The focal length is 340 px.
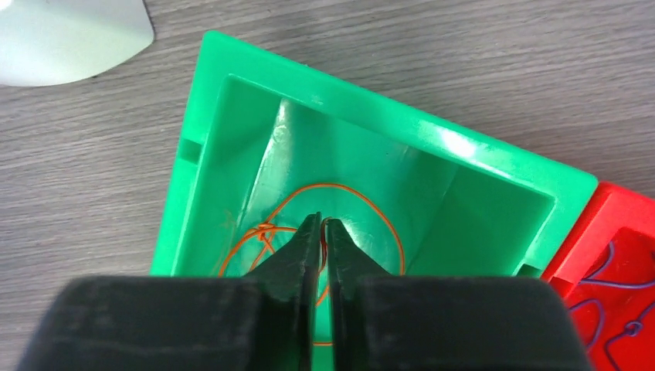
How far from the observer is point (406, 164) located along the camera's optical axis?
0.574 ft

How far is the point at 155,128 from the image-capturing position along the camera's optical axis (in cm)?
18.3

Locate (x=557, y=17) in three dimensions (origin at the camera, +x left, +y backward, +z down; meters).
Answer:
(-0.106, -0.154, -0.079)

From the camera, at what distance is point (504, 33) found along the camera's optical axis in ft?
0.516

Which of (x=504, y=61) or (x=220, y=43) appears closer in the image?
(x=220, y=43)

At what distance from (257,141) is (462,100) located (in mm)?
103

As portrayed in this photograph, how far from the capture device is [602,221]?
97 millimetres

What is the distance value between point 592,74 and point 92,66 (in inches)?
9.68

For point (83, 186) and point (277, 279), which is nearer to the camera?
point (277, 279)

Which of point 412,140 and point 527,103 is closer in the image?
point 412,140

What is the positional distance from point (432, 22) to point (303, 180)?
101mm

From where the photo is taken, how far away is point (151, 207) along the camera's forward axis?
19.7 cm

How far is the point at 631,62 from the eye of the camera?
0.157m

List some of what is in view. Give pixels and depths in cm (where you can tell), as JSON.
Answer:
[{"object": "red bin", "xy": [618, 232]}, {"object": "green bin", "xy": [371, 112], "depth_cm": 9.4}]

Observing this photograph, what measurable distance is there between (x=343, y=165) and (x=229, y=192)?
0.205 ft

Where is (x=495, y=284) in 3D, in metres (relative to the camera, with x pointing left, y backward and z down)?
(-0.017, -0.034, 0.010)

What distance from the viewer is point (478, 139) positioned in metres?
0.095

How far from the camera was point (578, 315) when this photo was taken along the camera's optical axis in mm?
32
